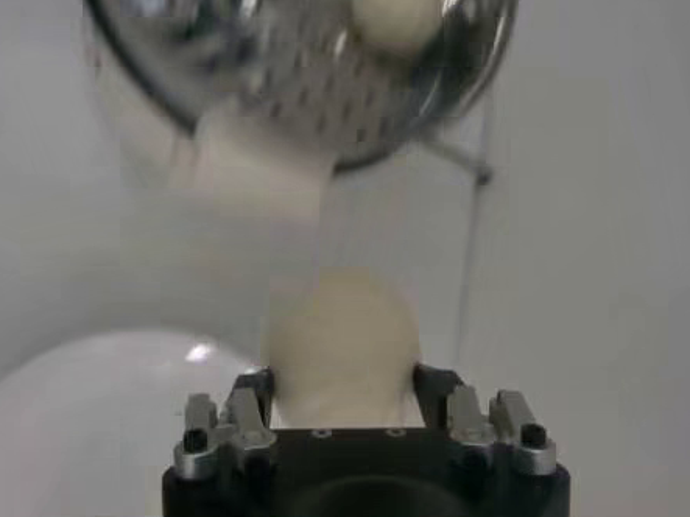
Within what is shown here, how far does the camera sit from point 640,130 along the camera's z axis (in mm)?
755

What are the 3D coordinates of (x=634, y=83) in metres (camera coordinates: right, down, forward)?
(0.415, -0.252, 0.754)

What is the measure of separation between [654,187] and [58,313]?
0.782 m

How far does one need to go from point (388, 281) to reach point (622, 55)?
500 mm

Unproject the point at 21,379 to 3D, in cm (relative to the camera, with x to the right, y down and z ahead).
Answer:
(-25.2, 9.3, 38.8)

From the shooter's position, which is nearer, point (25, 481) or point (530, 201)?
point (25, 481)

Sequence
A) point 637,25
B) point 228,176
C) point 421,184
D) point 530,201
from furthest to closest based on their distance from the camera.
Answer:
point 637,25
point 530,201
point 421,184
point 228,176

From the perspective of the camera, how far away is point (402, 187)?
0.578 m

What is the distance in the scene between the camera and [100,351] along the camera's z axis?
0.415 meters

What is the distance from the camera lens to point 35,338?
0.412m

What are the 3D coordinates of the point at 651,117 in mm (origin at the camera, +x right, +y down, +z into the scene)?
(448, -206, 768)

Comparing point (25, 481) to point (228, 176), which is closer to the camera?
point (228, 176)

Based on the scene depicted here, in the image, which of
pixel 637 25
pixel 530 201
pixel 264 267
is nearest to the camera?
pixel 264 267

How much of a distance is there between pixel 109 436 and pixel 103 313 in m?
0.105

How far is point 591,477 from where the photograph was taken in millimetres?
678

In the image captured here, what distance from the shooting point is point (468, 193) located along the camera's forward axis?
617 millimetres

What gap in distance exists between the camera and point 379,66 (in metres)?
0.403

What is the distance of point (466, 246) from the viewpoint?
612 millimetres

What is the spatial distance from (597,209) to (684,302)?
0.218m

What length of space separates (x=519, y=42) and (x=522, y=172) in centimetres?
16.5

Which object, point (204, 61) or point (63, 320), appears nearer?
point (204, 61)

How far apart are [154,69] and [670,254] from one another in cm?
75.8

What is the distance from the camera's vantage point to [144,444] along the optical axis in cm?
44.2
